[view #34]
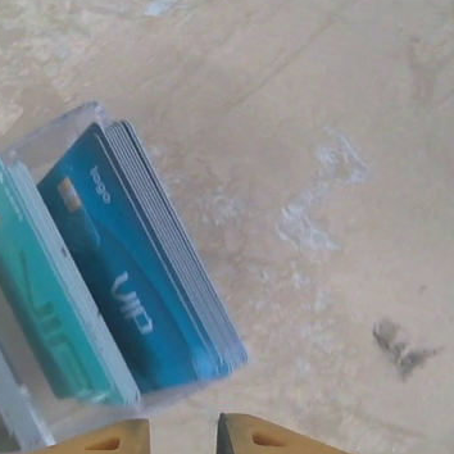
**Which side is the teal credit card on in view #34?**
left

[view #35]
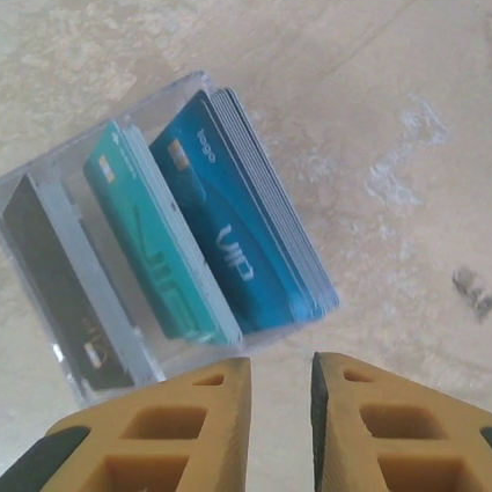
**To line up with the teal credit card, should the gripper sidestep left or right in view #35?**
left

